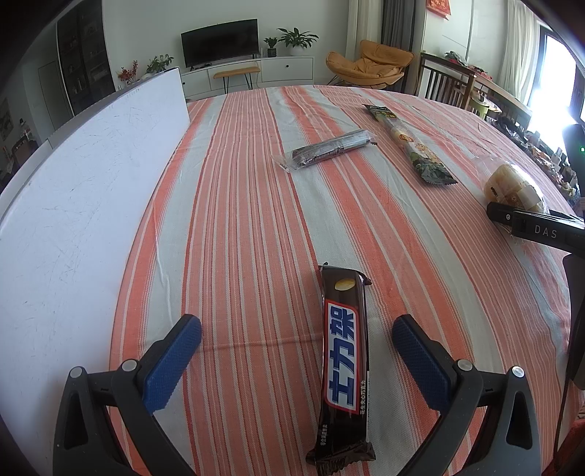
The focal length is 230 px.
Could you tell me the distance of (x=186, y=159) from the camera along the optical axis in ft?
0.70

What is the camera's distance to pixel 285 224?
153 millimetres

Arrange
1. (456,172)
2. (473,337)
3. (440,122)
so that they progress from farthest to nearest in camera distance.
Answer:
(440,122), (456,172), (473,337)

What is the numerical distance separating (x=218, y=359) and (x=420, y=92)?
2.62 metres

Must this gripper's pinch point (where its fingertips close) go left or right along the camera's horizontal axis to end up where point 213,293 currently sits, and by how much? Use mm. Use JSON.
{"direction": "left", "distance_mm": 47}

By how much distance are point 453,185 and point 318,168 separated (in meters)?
0.15

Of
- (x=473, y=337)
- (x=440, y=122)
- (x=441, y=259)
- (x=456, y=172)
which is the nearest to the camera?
(x=473, y=337)

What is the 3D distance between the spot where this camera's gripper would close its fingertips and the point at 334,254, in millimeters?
42

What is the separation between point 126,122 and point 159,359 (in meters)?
0.18

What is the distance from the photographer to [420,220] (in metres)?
0.16

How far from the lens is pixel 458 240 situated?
0.14 meters

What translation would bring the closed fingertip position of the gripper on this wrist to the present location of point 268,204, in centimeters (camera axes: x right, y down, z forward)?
(-2.0, -6.9, 3.4)

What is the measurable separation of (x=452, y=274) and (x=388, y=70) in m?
1.99

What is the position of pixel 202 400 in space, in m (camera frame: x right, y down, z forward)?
(-0.046, 0.073, 0.087)

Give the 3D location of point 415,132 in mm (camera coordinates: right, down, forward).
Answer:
(177, -174, 262)

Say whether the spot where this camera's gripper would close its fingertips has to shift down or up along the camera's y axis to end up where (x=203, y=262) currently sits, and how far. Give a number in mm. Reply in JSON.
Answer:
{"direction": "up", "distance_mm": 28}

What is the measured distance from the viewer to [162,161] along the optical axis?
19.7 cm

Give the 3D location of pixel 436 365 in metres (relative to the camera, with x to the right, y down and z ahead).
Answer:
(0.052, 0.042, 0.064)

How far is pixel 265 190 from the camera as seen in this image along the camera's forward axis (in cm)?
17.4

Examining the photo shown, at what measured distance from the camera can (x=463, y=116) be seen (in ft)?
1.29

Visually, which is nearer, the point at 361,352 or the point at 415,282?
the point at 361,352

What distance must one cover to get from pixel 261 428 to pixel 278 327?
54 mm

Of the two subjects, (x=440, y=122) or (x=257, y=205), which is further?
(x=440, y=122)

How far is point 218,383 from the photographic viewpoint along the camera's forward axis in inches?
3.65

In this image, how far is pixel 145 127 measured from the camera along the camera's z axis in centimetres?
15.3

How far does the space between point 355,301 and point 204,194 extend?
0.480 feet

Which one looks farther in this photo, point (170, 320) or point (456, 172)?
point (456, 172)
